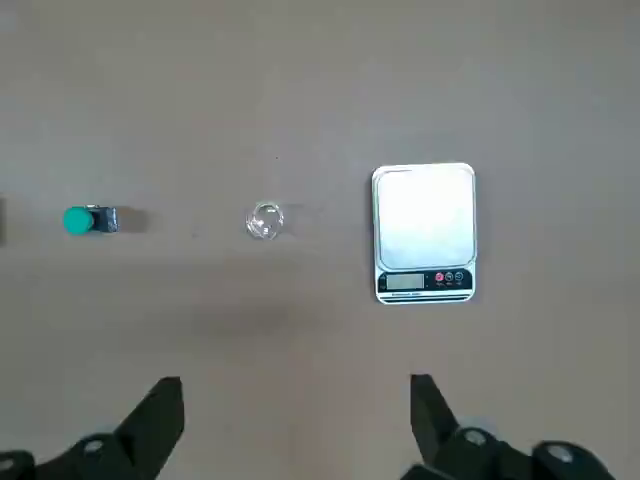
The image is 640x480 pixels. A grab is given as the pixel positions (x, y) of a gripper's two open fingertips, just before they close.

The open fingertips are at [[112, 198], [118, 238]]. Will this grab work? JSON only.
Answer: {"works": false, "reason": "misses"}

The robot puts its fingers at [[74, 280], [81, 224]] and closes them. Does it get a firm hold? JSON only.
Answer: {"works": false, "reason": "finger_hits_object"}

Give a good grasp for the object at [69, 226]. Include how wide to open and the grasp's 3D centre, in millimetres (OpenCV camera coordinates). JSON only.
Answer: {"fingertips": [[87, 199], [91, 240]], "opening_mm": 57, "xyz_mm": [-328, -31, 544]}

